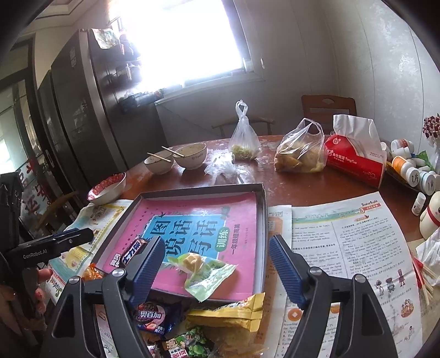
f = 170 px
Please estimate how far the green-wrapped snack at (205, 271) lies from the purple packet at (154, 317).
3.8 inches
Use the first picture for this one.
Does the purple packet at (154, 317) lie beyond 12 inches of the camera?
no
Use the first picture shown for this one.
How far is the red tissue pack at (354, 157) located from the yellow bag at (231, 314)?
16.2 inches
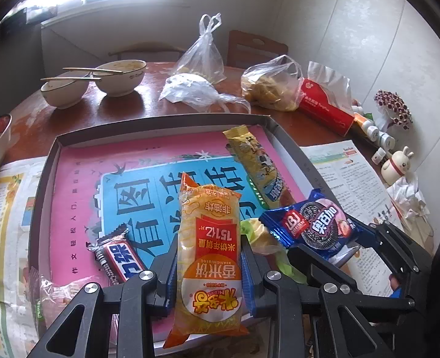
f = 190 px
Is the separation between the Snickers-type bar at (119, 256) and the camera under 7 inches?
yes
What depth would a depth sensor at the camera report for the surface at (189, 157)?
8.6 inches
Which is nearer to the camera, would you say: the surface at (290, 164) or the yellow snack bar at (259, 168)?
the yellow snack bar at (259, 168)
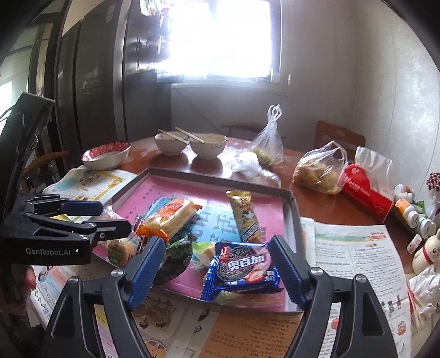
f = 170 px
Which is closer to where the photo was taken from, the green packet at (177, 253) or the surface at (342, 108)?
the green packet at (177, 253)
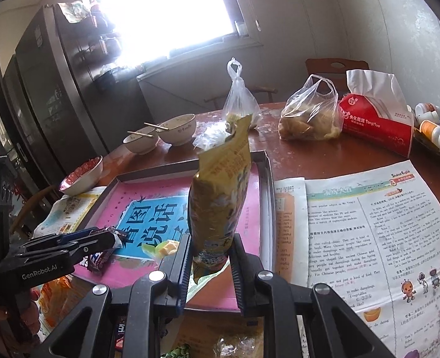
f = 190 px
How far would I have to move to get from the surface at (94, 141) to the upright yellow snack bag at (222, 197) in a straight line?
40.6 inches
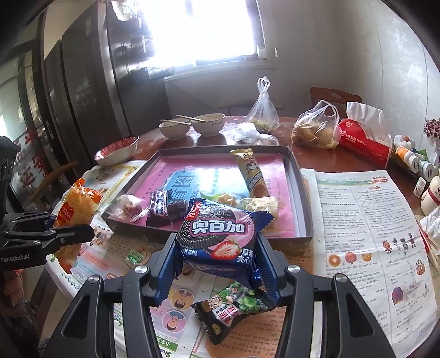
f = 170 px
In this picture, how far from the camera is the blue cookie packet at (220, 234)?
4.0 inches
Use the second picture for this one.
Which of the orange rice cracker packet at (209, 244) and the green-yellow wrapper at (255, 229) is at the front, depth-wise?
the orange rice cracker packet
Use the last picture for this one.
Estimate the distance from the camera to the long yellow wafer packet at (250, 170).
10.0 inches
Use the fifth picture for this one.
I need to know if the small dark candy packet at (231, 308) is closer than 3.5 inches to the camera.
no
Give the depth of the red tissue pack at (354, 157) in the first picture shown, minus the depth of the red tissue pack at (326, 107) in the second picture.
-3.9 inches
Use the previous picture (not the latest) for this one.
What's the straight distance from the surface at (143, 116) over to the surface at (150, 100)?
5.8 inches
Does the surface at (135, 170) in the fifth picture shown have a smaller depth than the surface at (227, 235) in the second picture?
no
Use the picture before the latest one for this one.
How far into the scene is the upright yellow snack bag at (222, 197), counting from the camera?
2.8 inches
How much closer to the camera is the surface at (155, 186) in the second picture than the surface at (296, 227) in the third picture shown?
2.1 inches
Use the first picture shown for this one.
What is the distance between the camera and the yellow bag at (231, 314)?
5.0 inches
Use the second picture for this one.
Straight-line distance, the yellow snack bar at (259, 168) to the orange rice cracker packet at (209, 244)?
4.3 inches
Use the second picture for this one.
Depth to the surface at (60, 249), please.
4.4 inches
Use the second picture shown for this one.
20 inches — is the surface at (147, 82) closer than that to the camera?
yes
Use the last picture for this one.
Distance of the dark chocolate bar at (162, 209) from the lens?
9.6 inches
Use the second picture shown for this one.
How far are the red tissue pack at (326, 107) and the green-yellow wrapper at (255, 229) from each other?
16.4 inches
